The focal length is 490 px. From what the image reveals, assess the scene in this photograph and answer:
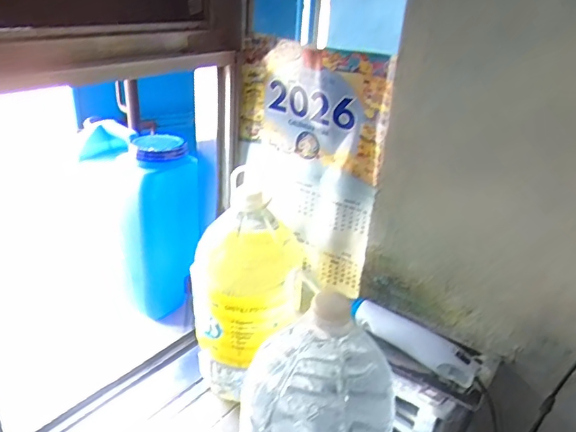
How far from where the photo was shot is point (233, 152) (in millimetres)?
1013

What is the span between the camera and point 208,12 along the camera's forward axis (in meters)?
0.920

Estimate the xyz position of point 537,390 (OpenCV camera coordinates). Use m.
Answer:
(0.376, 0.262, 0.741)

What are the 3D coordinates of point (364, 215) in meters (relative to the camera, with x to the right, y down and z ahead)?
(0.137, -0.002, 0.874)

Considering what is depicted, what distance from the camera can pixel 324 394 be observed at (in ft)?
1.857

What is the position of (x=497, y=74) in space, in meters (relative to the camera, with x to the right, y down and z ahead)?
(0.278, -0.187, 0.652)

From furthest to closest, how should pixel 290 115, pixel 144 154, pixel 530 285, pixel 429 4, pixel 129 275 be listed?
pixel 129 275, pixel 144 154, pixel 290 115, pixel 530 285, pixel 429 4

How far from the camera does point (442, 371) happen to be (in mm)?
707

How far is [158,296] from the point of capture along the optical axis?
112.8 cm

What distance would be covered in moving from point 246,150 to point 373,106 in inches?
12.59

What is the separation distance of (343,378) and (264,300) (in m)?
0.326

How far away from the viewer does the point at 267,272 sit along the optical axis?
0.851 meters

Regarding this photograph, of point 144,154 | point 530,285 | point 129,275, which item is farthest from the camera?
point 129,275

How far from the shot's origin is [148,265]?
1108mm

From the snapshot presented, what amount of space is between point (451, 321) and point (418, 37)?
441 millimetres

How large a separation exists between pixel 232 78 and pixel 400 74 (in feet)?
1.167

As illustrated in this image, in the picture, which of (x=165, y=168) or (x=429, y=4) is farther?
(x=165, y=168)

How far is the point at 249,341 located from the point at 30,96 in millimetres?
772

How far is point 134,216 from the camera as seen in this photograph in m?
1.107

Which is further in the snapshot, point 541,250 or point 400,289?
point 400,289

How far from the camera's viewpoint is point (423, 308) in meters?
0.814

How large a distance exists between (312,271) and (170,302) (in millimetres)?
378
